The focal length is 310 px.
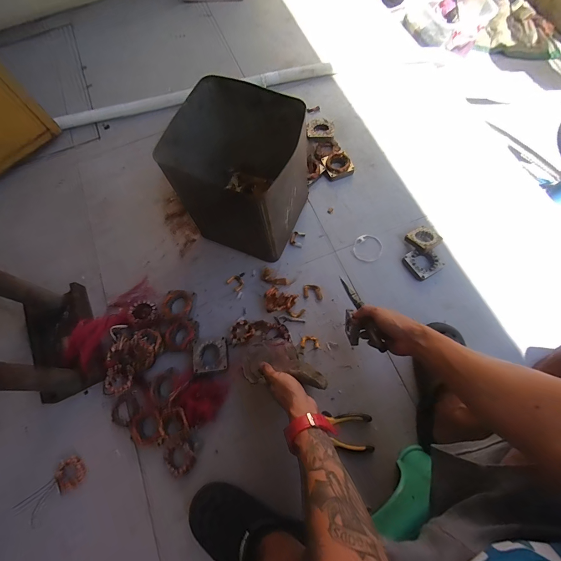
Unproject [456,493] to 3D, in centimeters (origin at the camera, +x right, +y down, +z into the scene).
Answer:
(25.0, 30.4, 44.4)

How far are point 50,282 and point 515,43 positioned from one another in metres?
2.00

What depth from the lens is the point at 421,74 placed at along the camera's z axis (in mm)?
1114

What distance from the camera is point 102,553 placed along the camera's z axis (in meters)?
0.66

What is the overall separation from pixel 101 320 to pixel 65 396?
0.599ft

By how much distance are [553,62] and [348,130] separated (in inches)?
43.73

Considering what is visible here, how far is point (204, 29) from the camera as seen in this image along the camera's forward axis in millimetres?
1152

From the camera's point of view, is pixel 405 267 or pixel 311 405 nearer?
pixel 311 405

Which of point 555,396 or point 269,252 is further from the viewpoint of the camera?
point 269,252

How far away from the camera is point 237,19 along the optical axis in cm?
117.2

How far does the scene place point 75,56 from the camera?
111.7cm

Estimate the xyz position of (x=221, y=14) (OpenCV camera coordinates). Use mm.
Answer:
(-221, -1006, 1177)

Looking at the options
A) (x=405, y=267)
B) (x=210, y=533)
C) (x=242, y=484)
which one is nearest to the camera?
(x=210, y=533)

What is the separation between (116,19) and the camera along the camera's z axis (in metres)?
1.19

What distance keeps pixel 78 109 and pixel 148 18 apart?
480mm

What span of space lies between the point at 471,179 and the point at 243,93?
0.82 metres

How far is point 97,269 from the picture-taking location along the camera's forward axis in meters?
0.83

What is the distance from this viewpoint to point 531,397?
33.2cm

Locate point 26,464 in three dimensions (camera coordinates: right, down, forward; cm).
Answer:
(-57.4, 41.5, 70.2)

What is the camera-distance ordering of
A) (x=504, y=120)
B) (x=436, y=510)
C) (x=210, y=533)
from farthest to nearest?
(x=504, y=120), (x=210, y=533), (x=436, y=510)

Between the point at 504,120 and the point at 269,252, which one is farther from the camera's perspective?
the point at 504,120

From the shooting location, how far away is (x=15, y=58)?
3.572 feet

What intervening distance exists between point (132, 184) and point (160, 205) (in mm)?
120
